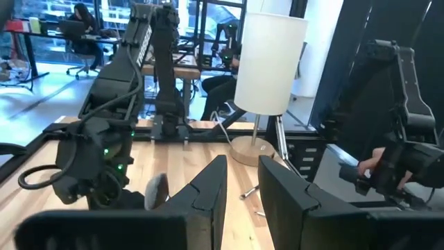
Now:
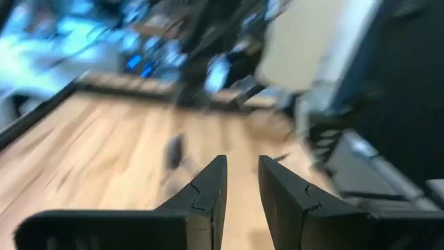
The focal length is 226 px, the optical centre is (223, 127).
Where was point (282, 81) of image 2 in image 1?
[258, 105]
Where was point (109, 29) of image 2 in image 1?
[82, 70]
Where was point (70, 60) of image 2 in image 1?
[44, 105]
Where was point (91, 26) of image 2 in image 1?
[65, 69]
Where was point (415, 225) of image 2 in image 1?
on the gripper
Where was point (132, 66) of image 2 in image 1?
hidden
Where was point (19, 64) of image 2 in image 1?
out of view
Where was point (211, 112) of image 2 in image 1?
[193, 142]
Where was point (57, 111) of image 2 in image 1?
[32, 161]
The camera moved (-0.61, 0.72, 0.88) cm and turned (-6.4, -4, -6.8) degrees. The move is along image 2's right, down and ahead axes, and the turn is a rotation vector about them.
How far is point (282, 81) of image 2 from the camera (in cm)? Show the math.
Same point in image 1: (258, 105)
Lens distortion: small
With the camera's turn undone = (258, 105) rotated by (6.4, 4, 6.8) degrees = (279, 84)
Parallax in x = 279 − 282 = -3 px, too small to triangulate
Estimated depth ≈ 59.4 cm
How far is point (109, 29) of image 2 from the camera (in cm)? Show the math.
Same point in image 1: (82, 70)
Lens distortion: small
With the camera's turn undone = (82, 70) rotated by (6.4, 4, 6.8) degrees = (107, 30)
Parallax in x = 107 − 109 = -2 px, too small to triangulate
Estimated depth ≈ 385.3 cm
